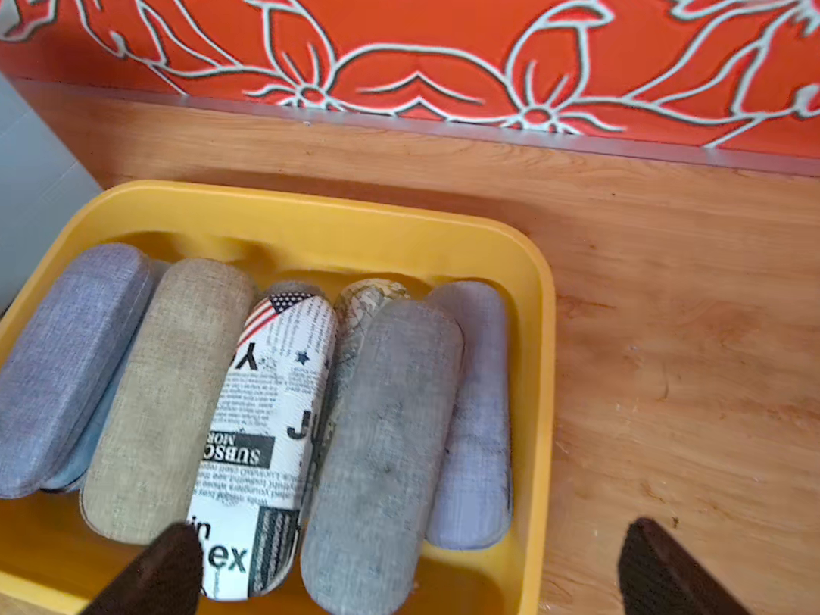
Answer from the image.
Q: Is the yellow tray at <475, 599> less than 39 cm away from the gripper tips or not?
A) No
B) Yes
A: B) Yes
